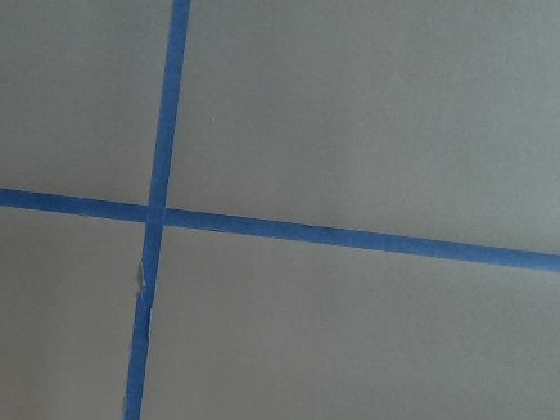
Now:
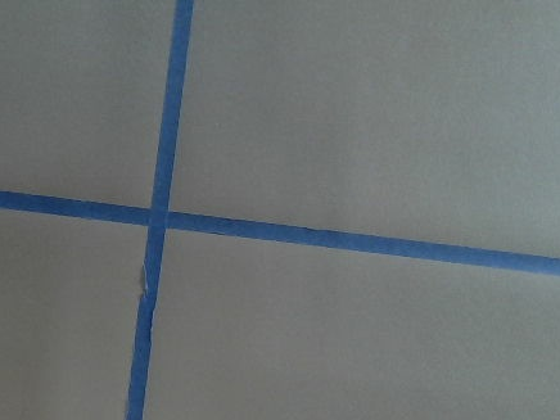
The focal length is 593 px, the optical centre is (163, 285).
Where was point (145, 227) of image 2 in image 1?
[143, 224]
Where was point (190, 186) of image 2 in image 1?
[188, 183]
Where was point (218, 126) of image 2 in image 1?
[216, 123]
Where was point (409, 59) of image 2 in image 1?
[407, 55]
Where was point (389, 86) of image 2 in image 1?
[388, 82]
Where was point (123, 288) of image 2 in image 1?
[121, 285]
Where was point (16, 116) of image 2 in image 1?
[12, 112]
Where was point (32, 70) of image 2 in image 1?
[29, 66]
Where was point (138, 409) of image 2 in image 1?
[136, 407]
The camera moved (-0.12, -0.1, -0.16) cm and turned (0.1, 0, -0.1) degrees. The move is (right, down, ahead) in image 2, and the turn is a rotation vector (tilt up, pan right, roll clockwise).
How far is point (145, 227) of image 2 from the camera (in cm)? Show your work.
Match in image 1: (143, 224)
Lens distortion: small
With the camera's turn undone = (143, 224) rotated by (-0.1, 0, 0.1) degrees = (143, 225)
Disparity in x = 143 - 145 = -2 px, too small to triangulate
Estimated depth: about 34.5 cm
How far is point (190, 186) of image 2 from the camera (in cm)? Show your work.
Match in image 1: (188, 183)
Lens distortion: small
With the camera's turn undone = (188, 183) rotated by (-0.1, 0, 0.1) degrees = (188, 184)
Disparity in x = 188 - 190 = -2 px, too small to triangulate
Estimated depth: about 34.5 cm
